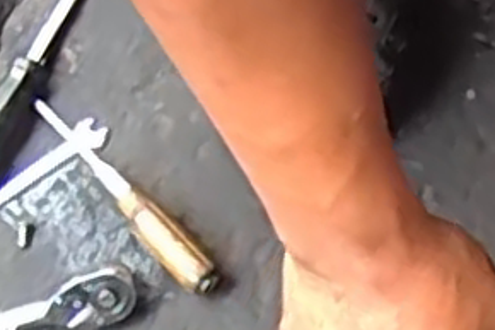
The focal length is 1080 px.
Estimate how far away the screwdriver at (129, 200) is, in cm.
68.6
